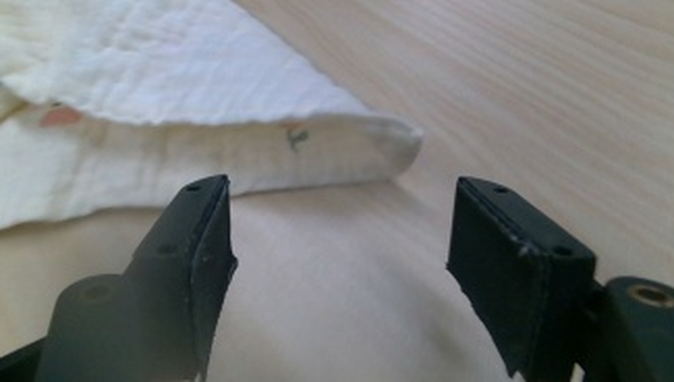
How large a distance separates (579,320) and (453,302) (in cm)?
6.0

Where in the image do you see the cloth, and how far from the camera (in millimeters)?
(121, 67), 161 millimeters

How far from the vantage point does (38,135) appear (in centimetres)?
17.7

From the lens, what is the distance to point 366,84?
0.180 meters

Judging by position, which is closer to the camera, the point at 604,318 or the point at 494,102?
the point at 604,318

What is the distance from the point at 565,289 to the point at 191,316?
59 mm

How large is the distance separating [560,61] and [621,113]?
0.099 feet

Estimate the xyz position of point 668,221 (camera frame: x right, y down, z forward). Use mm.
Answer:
(100, 9, 143)

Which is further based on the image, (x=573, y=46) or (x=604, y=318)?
(x=573, y=46)

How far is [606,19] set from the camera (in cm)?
19.1

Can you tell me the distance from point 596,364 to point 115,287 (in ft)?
0.241

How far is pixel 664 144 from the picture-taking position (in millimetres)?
158

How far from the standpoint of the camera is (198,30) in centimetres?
17.1

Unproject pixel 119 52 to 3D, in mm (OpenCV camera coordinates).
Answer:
(-83, -53, 164)

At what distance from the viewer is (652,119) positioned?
164mm

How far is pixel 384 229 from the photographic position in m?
0.147

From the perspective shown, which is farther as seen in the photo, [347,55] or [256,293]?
[347,55]

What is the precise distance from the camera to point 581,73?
17.7 cm
